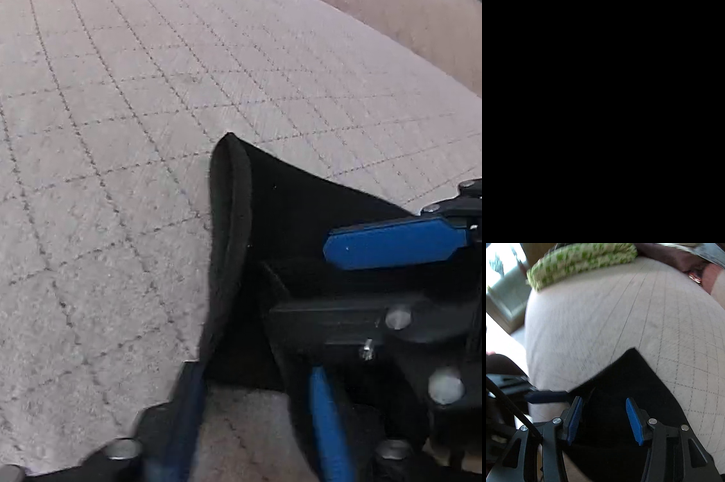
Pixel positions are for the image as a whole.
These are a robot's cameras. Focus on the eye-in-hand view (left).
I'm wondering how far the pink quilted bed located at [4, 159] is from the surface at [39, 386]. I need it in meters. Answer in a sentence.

A string stretched from the surface at [39, 386] to the pink quilted bed located at [4, 159] would measure 0.10 meters.

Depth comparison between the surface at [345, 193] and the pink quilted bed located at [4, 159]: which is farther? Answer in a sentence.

Looking at the surface at [345, 193] and the pink quilted bed located at [4, 159], the one further back is the surface at [345, 193].

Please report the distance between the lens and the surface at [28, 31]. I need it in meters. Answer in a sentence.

The camera sees the surface at [28, 31] at a depth of 0.21 meters.

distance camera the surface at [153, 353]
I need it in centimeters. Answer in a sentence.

From the lens, the surface at [153, 353] is about 13 centimeters away.

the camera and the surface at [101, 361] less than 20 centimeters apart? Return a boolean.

True

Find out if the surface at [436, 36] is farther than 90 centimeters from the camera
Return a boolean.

False

